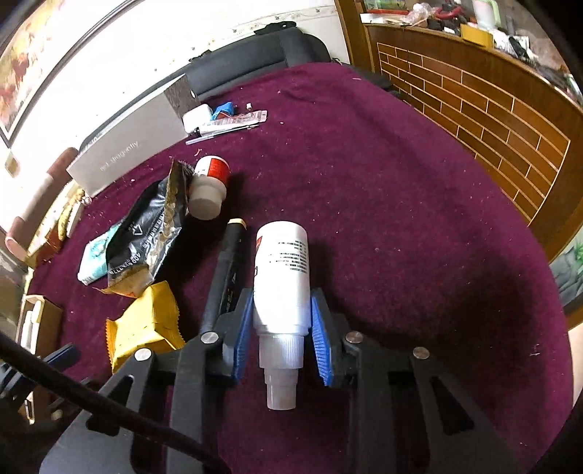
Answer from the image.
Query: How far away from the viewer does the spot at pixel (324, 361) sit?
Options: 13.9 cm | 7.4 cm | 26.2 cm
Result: 7.4 cm
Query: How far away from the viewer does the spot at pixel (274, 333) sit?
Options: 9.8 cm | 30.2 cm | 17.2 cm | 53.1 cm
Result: 9.8 cm
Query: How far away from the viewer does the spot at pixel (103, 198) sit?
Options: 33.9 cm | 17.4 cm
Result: 33.9 cm
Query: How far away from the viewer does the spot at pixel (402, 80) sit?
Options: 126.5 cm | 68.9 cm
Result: 68.9 cm
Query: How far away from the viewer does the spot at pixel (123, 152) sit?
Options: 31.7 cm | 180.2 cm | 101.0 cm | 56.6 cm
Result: 31.7 cm
